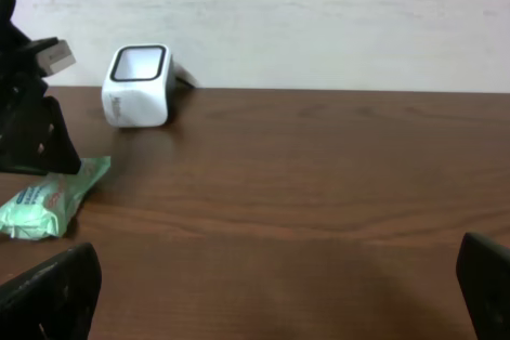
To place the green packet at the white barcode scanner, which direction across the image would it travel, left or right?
Right

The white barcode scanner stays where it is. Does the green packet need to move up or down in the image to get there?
Up

